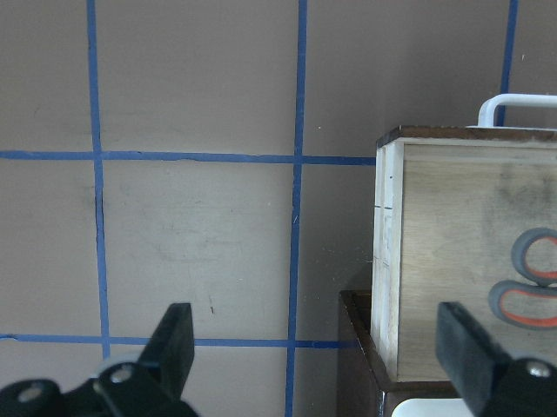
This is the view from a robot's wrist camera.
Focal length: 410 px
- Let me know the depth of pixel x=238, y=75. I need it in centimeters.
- Estimated at 47.0 centimeters.
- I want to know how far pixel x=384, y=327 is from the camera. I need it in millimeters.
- Roughly 363 millimeters.
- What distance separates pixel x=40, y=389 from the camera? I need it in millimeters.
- I'd say 93 millimeters.
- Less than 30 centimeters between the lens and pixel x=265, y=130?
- No
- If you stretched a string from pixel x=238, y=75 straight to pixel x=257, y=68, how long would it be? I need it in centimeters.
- The distance is about 2.3 centimeters.
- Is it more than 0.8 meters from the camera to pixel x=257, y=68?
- No
